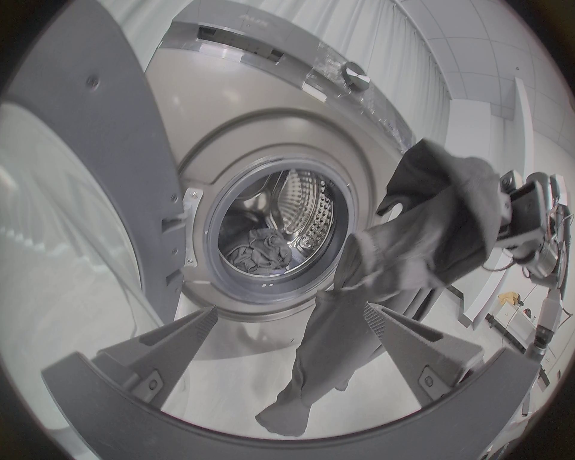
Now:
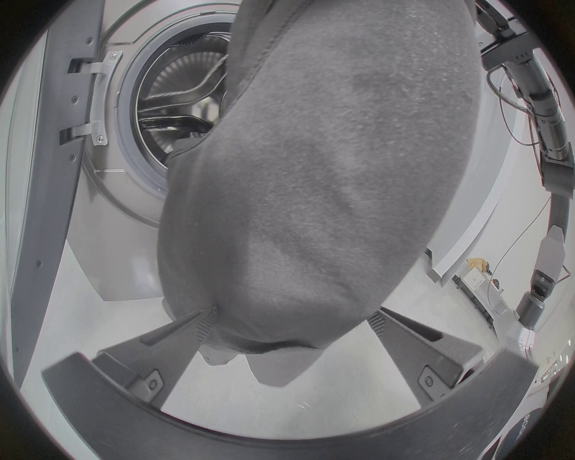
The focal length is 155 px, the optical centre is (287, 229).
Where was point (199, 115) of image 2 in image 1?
[251, 206]
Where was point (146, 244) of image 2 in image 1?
[219, 328]
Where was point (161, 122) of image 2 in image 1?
hidden
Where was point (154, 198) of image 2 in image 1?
[232, 301]
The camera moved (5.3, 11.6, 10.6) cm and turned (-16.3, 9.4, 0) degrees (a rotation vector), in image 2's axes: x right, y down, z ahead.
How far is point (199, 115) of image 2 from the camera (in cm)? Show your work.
Match in image 1: (251, 206)
Lens distortion: too large to triangulate
Depth by eye ≈ 36.1 cm
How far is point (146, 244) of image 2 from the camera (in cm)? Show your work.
Match in image 1: (219, 328)
Lens distortion: too large to triangulate
Depth by eye ≈ 23.5 cm
